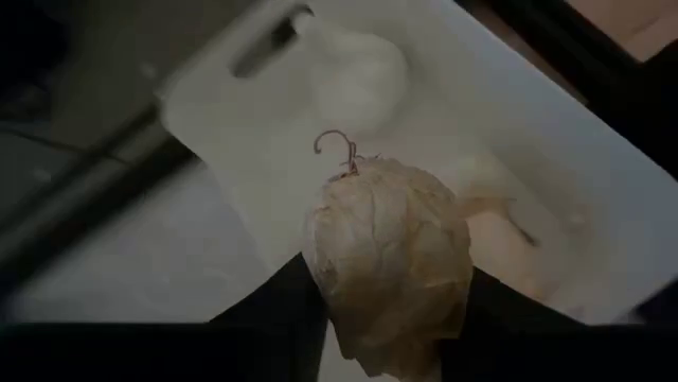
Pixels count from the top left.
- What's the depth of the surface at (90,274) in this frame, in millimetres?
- 278 mm
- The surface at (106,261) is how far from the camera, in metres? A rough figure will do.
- 0.27 m
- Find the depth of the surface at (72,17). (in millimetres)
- 1738 mm
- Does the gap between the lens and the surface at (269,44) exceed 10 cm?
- yep
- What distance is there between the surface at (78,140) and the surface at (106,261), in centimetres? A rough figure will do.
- 159 cm
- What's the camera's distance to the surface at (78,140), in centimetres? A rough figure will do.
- 150 cm
